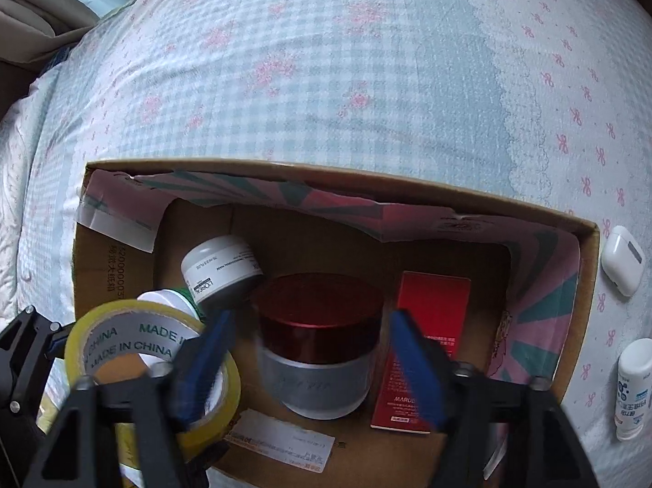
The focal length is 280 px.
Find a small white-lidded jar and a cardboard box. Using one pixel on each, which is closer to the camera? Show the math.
Small white-lidded jar: at (221, 270), depth: about 17.5 cm
Cardboard box: at (376, 472), depth: about 12.1 cm
Compare the depths: 12.1 < 17.5
Closer: cardboard box
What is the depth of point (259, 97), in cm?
22.7
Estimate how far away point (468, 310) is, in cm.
16.7
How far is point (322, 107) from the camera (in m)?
0.208
